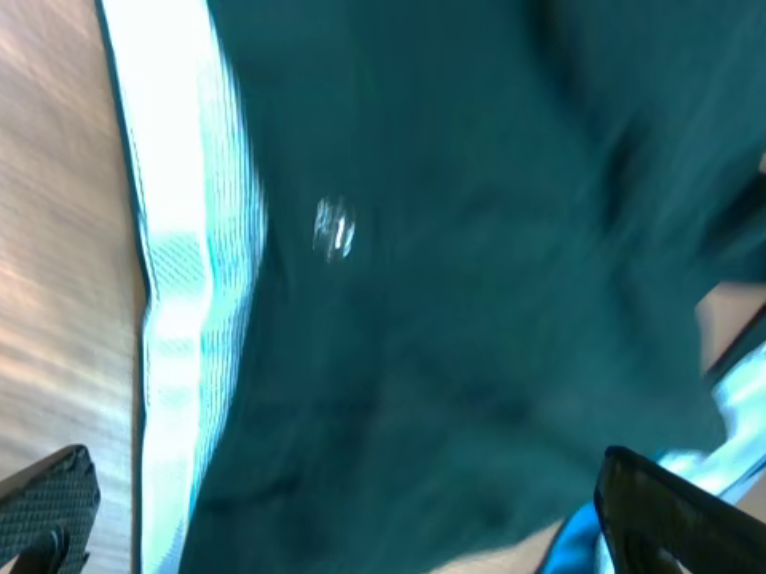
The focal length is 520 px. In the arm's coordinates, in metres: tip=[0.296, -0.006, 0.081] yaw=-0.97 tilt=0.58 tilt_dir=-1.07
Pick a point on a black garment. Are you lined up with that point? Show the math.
Black garment: pixel (532, 136)
Going straight down, the gripper lands at: (185, 268)
Offset right in the picture ≈ 0.155 m
Offset up in the picture ≈ 0.025 m
Picture right, in the arm's axes = (cos(yaw), sin(yaw)) = (cos(-0.97), sin(-0.97)) = (0.565, -0.825)
Picture up, in the arm's axes = (-sin(yaw), cos(yaw)) = (0.825, 0.565)
Move = offset right · picture right + offset up · picture up = 0.155 · (0.565, -0.825) + 0.025 · (0.825, 0.565) = (0.108, -0.114) m
New position = tip + move = (0.296, -0.006) + (0.108, -0.114) = (0.404, -0.120) m
Distance to move = √(0.108² + (-0.114)²) = 0.157 m
Lined up (within 0.02 m)? 0.157 ≥ 0.02, so no
